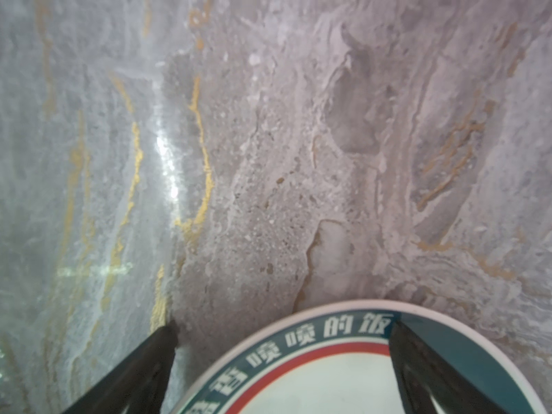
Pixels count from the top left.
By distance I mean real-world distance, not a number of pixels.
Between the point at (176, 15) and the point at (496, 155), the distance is 12 centimeters.
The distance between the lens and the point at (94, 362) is 10 centimeters.
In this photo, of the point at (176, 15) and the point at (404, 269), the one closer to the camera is the point at (176, 15).
